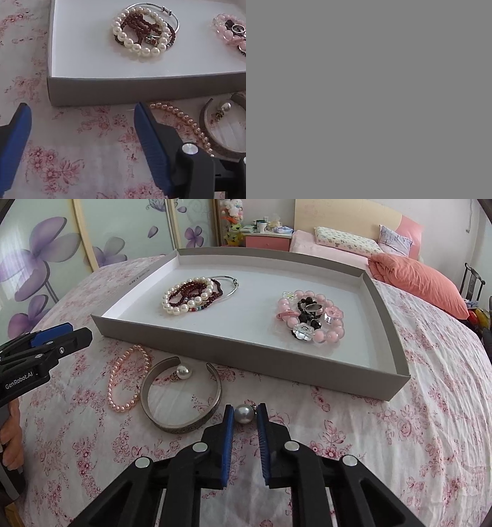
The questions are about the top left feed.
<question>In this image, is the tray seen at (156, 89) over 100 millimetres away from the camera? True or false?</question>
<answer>true</answer>
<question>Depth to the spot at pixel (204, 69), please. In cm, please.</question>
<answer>22.0 centimetres</answer>
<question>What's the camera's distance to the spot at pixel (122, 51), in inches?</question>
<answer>8.4 inches</answer>
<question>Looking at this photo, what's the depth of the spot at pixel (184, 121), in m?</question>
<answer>0.180 metres</answer>
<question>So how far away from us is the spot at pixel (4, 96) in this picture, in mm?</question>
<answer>161 millimetres</answer>
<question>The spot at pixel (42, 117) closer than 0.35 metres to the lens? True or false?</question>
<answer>true</answer>
